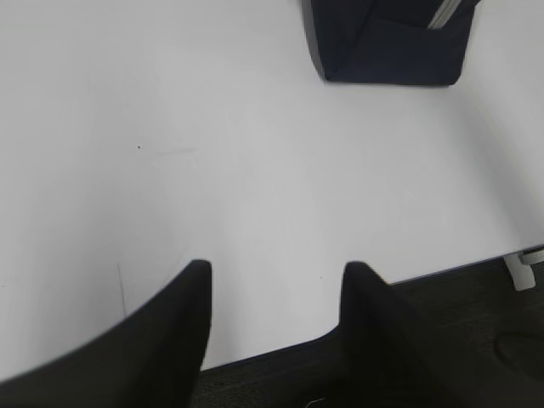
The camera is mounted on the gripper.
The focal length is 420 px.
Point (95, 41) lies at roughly 416 millimeters from the camera.
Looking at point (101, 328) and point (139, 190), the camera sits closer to point (101, 328).
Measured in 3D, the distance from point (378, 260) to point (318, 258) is 49 millimeters.
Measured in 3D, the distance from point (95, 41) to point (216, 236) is 237 millimeters.
